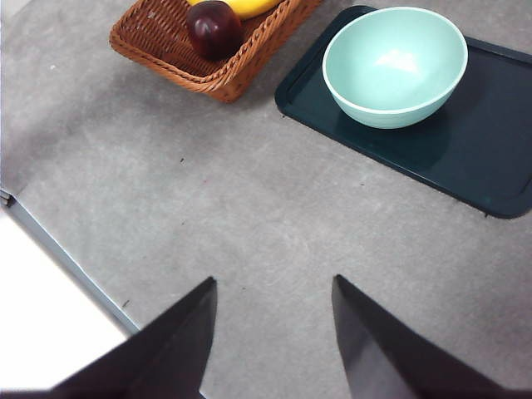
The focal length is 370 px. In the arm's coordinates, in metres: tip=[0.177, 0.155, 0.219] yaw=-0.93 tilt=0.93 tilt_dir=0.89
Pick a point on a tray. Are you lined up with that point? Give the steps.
Tray: pixel (474, 159)
Where the gripper would land if lowered straight down: (350, 360)
Gap right in the picture ≈ 0.122 m
Gap up in the picture ≈ 0.159 m
Picture right, in the arm's axes = (cos(yaw), sin(yaw)) = (cos(-0.93), sin(-0.93)) = (0.598, -0.802)
Picture up, in the arm's axes = (-sin(yaw), cos(yaw)) = (0.802, 0.598)
Move = gap right * picture right + gap up * picture up = 0.122 * (0.598, -0.802) + 0.159 * (0.802, 0.598) = (0.200, -0.003) m
New position = tip + move = (0.177, 0.155) + (0.200, -0.003) = (0.377, 0.152) m
Distance to move = sqrt(0.200^2 + (-0.003)^2) = 0.200 m
Lined up (within 0.02 m)? 0.200 >= 0.02, so no
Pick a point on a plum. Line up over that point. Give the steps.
Plum: pixel (214, 27)
Where the gripper would land if lowered straight down: (350, 360)
Gap right in the picture ≈ -0.107 m
Gap up in the picture ≈ 0.327 m
Picture right, in the arm's axes = (cos(yaw), sin(yaw)) = (cos(-0.93), sin(-0.93)) = (0.598, -0.802)
Picture up, in the arm's axes = (-sin(yaw), cos(yaw)) = (0.802, 0.598)
Move = gap right * picture right + gap up * picture up = -0.107 * (0.598, -0.802) + 0.327 * (0.802, 0.598) = (0.198, 0.281) m
New position = tip + move = (0.177, 0.155) + (0.198, 0.281) = (0.375, 0.436) m
Distance to move = sqrt(0.198^2 + 0.281^2) = 0.344 m
Lined up before moving (within 0.02 m)? 0.344 >= 0.02, so no
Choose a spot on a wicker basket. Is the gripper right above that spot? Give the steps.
Wicker basket: pixel (167, 46)
Where the gripper would land if lowered straight down: (350, 360)
Gap right in the picture ≈ -0.193 m
Gap up in the picture ≈ 0.372 m
Picture right, in the arm's axes = (cos(yaw), sin(yaw)) = (cos(-0.93), sin(-0.93)) = (0.598, -0.802)
Picture up, in the arm's axes = (-sin(yaw), cos(yaw)) = (0.802, 0.598)
Move = gap right * picture right + gap up * picture up = -0.193 * (0.598, -0.802) + 0.372 * (0.802, 0.598) = (0.183, 0.377) m
New position = tip + move = (0.177, 0.155) + (0.183, 0.377) = (0.360, 0.532) m
Distance to move = sqrt(0.183^2 + 0.377^2) = 0.419 m
Lined up (within 0.02 m)? 0.419 >= 0.02, so no
